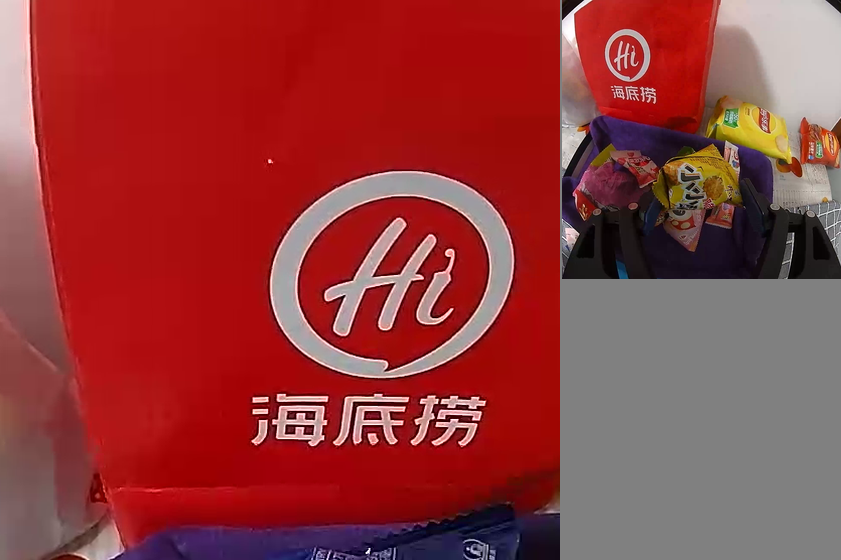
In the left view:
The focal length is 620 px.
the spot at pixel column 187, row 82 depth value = 16.4 cm
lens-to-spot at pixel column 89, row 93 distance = 16.2 cm
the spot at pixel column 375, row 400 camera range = 23.6 cm
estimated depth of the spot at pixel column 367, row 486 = 26.0 cm
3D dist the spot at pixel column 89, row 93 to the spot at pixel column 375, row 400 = 15.4 cm
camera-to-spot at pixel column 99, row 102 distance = 16.4 cm
